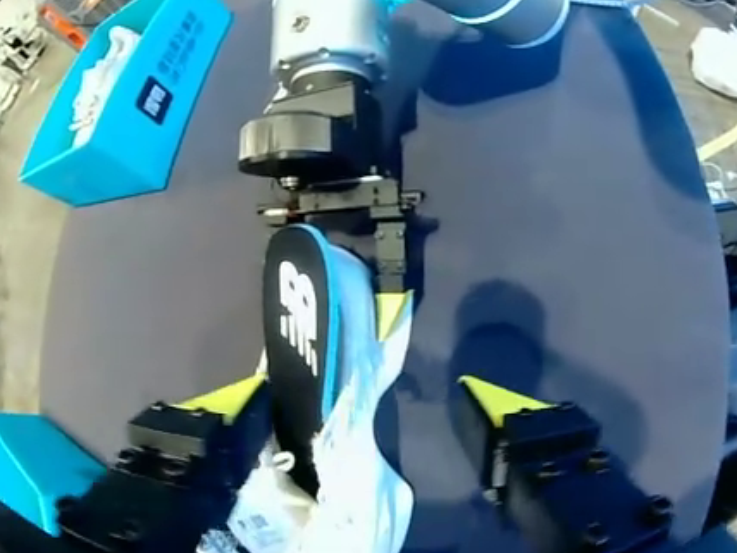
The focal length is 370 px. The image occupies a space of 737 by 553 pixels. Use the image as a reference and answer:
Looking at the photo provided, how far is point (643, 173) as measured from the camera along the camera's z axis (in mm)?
261

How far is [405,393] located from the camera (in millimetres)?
287

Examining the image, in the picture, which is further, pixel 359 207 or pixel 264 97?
pixel 264 97

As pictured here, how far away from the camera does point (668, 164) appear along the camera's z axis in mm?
253

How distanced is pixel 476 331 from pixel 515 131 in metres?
0.191

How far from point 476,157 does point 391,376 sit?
20.8 cm

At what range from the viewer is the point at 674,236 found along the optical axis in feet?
0.791

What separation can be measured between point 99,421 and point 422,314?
47.0cm

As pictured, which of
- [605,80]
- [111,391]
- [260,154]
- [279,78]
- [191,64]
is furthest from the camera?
[191,64]

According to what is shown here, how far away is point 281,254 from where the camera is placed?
19.9 centimetres

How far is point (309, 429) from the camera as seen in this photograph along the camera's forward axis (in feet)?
0.633

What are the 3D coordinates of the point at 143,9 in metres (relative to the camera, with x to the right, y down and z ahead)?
(-0.430, -0.492, 0.448)

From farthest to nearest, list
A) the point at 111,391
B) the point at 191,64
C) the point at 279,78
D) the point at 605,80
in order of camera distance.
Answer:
1. the point at 191,64
2. the point at 111,391
3. the point at 605,80
4. the point at 279,78

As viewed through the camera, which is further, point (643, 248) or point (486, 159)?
point (486, 159)

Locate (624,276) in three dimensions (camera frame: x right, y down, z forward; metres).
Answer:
(0.215, 0.005, 0.252)

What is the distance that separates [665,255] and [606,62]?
0.745 ft

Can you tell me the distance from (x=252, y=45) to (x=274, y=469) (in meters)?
0.555

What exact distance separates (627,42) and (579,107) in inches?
5.92

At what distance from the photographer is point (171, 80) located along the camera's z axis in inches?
16.04

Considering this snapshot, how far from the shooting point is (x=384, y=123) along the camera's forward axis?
353 mm

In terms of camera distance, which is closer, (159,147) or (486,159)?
(486,159)

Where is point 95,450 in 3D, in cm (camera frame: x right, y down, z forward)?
(-39.3, 26.6, 37.5)

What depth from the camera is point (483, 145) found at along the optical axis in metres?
0.315
